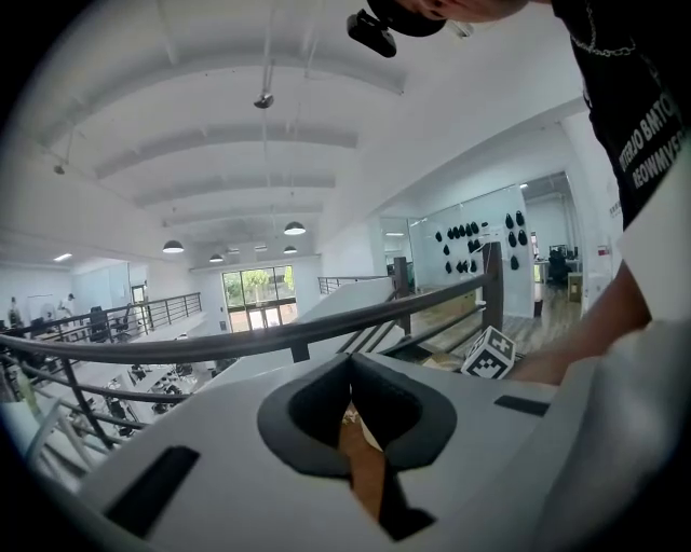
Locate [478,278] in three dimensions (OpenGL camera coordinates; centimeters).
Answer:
(95.7, -2.8, -99.3)

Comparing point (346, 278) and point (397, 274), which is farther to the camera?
point (346, 278)

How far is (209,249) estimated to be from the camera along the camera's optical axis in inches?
211.56

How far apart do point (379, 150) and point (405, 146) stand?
649mm

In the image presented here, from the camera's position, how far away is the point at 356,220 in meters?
3.322

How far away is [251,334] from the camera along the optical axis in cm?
48.7

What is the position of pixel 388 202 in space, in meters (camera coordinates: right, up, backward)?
(0.653, 1.148, -2.400)

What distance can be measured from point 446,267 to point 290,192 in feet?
14.708

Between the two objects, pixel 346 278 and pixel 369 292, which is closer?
pixel 369 292

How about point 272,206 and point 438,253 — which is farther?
point 272,206

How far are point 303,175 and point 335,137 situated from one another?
54.34 inches

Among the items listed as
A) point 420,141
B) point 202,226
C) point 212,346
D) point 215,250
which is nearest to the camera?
point 212,346

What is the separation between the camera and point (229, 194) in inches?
136.94

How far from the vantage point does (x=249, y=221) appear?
5.192 meters

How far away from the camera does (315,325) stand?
565 mm

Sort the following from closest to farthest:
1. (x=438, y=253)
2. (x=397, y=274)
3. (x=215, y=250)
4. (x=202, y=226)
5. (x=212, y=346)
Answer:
(x=212, y=346), (x=397, y=274), (x=438, y=253), (x=202, y=226), (x=215, y=250)

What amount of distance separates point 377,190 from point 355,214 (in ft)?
2.934

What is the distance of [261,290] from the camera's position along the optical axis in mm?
6398

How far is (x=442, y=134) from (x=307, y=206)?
15.308 feet

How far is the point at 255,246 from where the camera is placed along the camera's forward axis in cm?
571.7

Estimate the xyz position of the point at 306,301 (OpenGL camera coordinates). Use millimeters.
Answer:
(-1762, -1160, -6919)

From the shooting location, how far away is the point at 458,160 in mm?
1236

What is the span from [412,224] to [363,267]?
173.6cm
